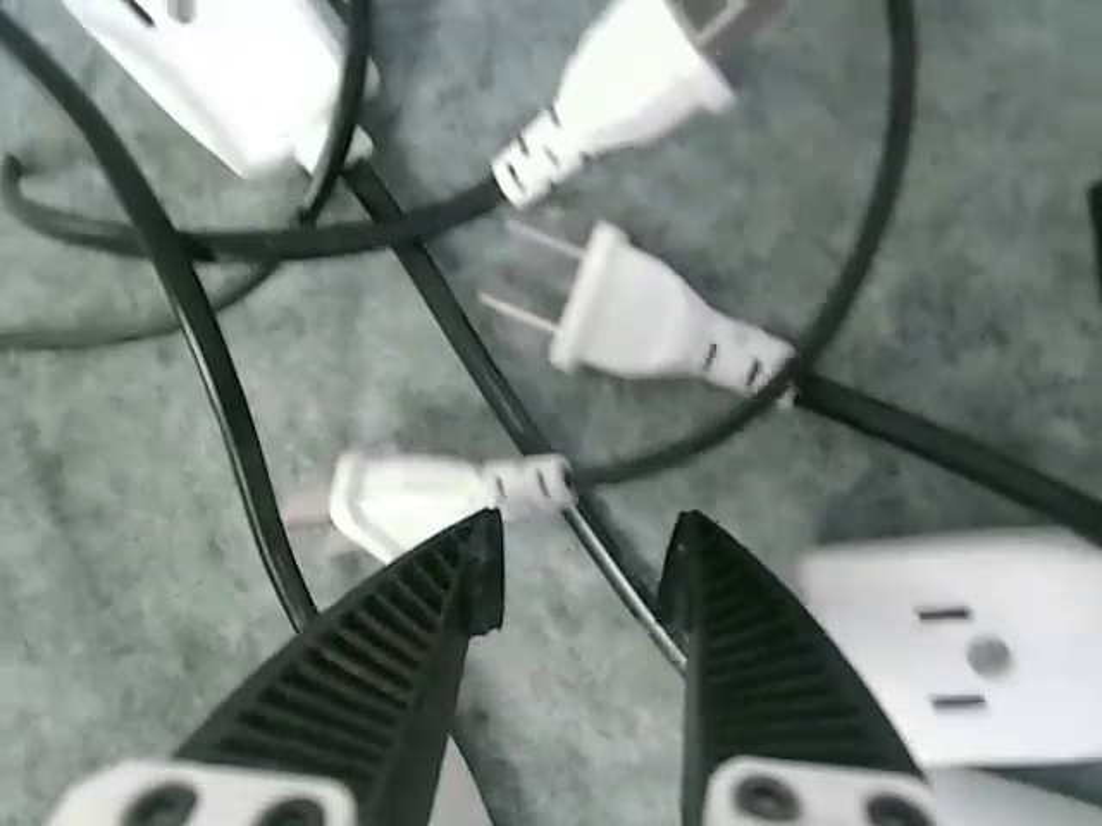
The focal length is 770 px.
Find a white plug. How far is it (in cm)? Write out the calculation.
Location: (632, 322)
Edge pixels: (596, 369), (667, 265)
Apparent span = √((667 − 596)² + (369 − 265)²) = 126 px
Physical span ≈ 2.0 cm
Depth = focal length × physical span ÷ apparent span = 770 × 2.0 ÷ 126 = 12.2 cm
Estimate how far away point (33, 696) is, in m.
0.179
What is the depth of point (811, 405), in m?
0.125
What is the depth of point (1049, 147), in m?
0.115
